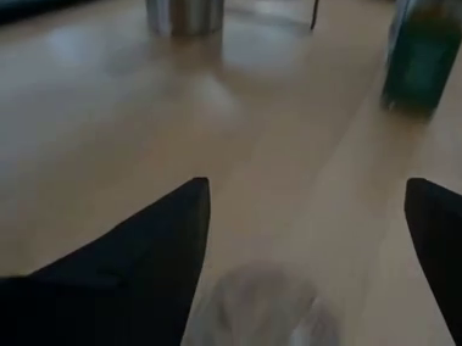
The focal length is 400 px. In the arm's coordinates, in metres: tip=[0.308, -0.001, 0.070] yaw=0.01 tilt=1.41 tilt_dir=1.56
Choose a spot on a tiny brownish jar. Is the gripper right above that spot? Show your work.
Tiny brownish jar: at (259, 303)
Spot straight below the gripper: below the picture
Error right in the picture ≈ -0.005 m
Error up in the picture ≈ 0.020 m
Picture right, in the arm's axes = (cos(yaw), sin(yaw)) = (cos(0.01), sin(0.01)) = (1.000, 0.010)
Picture up, in the arm's axes = (-sin(yaw), cos(yaw)) = (-0.010, 1.000)
Move = error right × picture right + error up × picture up = -0.005 × (1.000, 0.010) + 0.020 × (-0.010, 1.000) = (-0.005, 0.020) m
New position = tip + move = (0.308, -0.001) + (-0.005, 0.020) = (0.303, 0.019) m
Distance to move = √((-0.005)² + 0.020²) = 0.021 m
Lined up (within 0.02 m)? 0.021 ≥ 0.02, so no
